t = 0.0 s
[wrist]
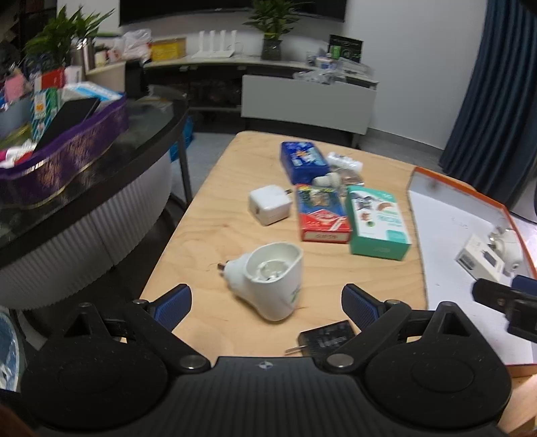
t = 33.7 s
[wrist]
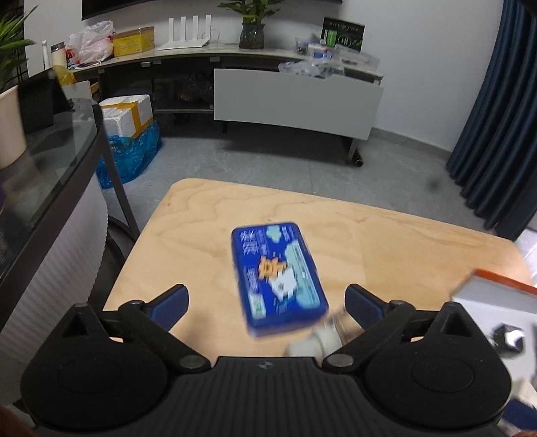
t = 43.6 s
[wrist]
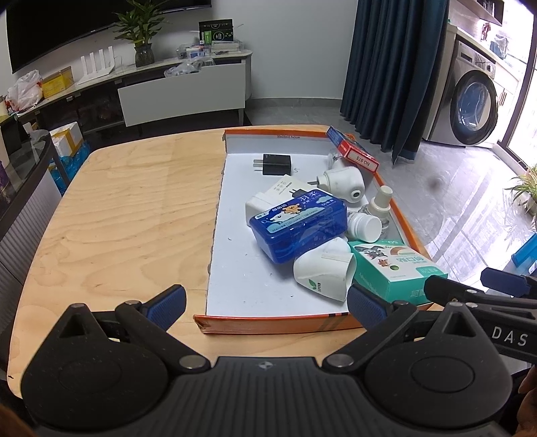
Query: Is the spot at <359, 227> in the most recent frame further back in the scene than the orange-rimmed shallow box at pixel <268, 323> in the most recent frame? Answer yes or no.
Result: Yes.
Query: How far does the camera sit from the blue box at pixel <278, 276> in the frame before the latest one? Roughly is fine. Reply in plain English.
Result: The blue box at pixel <278, 276> in the frame before the latest one is at a depth of 18 cm.
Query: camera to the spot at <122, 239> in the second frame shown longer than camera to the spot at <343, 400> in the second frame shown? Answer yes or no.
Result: Yes.
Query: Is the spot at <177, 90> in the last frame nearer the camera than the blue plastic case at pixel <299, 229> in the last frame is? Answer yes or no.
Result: No.
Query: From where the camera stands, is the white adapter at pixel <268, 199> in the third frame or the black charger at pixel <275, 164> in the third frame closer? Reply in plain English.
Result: Comparing the white adapter at pixel <268, 199> in the third frame with the black charger at pixel <275, 164> in the third frame, the nearer to the camera is the white adapter.
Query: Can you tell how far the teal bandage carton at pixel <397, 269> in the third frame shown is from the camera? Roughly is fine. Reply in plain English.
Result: The teal bandage carton at pixel <397, 269> in the third frame shown has a depth from the camera of 20 cm.
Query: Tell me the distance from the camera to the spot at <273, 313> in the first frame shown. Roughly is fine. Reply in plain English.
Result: The spot at <273, 313> in the first frame shown has a depth from the camera of 20 cm.
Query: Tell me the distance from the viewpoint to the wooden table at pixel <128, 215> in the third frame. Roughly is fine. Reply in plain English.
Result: The camera is separated from the wooden table at pixel <128, 215> in the third frame by 33 cm.
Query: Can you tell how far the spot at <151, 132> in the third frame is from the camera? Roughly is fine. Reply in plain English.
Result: In camera coordinates, the spot at <151, 132> in the third frame has a depth of 131 cm.
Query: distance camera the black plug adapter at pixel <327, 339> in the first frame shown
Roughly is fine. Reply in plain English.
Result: The camera is separated from the black plug adapter at pixel <327, 339> in the first frame shown by 19 cm.
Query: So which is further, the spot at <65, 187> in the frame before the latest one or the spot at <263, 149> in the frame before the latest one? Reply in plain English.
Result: Seen from the camera, of the spot at <65, 187> in the frame before the latest one and the spot at <263, 149> in the frame before the latest one the further one is the spot at <263, 149> in the frame before the latest one.
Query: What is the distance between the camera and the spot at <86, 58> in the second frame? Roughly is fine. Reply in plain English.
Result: The spot at <86, 58> in the second frame has a depth from the camera of 70 cm.
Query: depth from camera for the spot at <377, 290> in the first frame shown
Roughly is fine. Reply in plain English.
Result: In camera coordinates, the spot at <377, 290> in the first frame shown has a depth of 25 cm.
